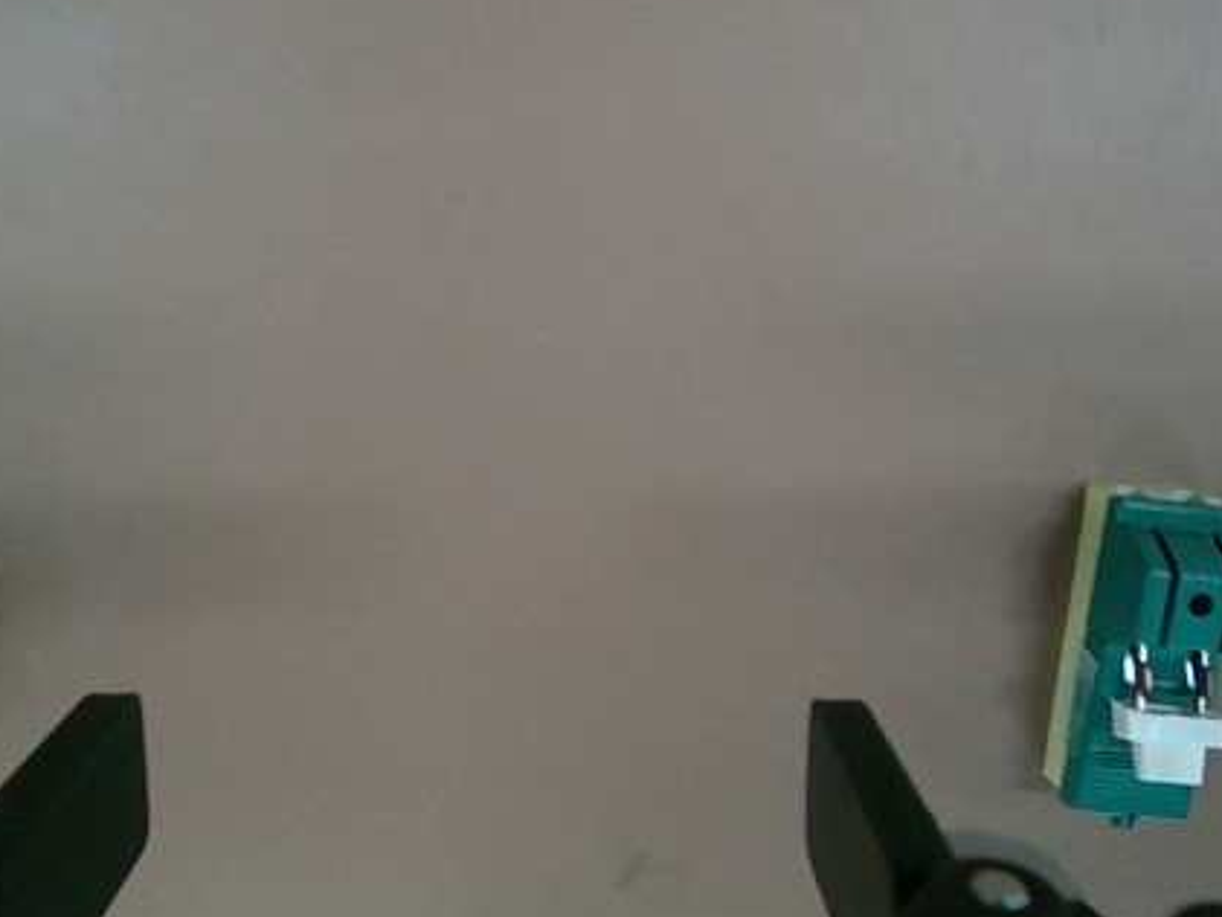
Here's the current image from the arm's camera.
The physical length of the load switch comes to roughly 130 millimeters.
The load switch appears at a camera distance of 399 millimeters.
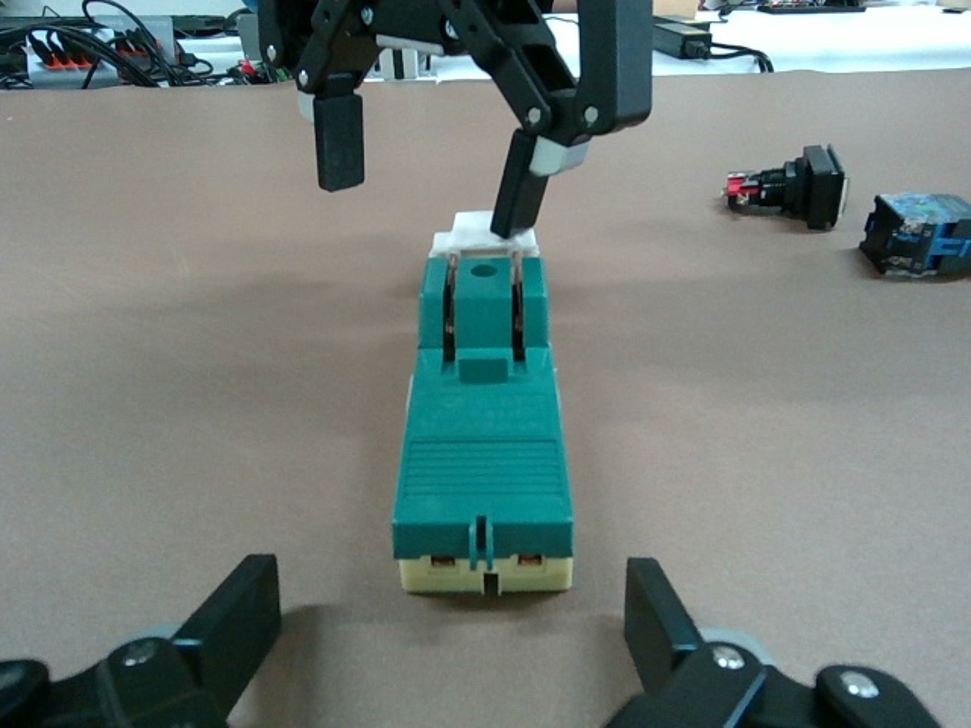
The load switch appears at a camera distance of 155 millimeters.
